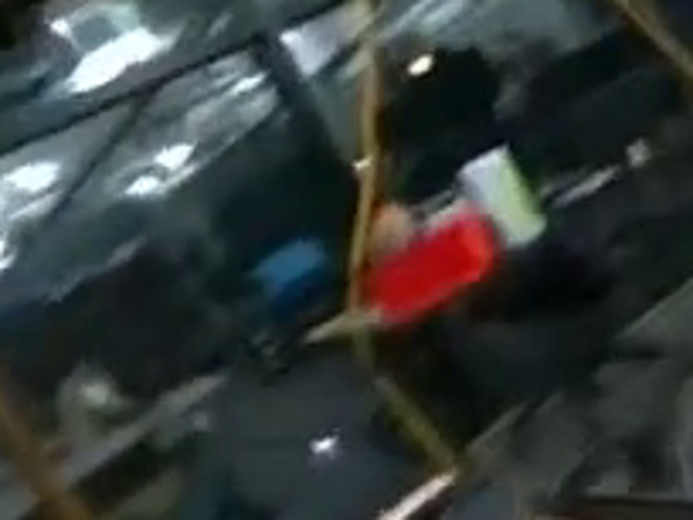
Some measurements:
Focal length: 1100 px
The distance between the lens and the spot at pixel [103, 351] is 11.4 feet.
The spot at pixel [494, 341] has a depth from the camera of 10.3 feet.
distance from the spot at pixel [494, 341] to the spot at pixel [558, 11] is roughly 3.9 feet
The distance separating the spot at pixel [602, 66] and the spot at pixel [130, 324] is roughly 5.6 feet.
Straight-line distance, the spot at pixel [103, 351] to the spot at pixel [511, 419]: 3.9 feet.
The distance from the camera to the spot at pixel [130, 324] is 11.4 feet.
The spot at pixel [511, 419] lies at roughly 10.3 feet from the camera.
